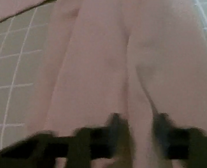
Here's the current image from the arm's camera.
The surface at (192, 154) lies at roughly 7 centimeters from the camera.
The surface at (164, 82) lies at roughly 16 centimeters from the camera.
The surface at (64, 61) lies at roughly 21 centimeters from the camera.
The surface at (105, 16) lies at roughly 23 centimeters from the camera.
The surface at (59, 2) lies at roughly 28 centimeters from the camera.
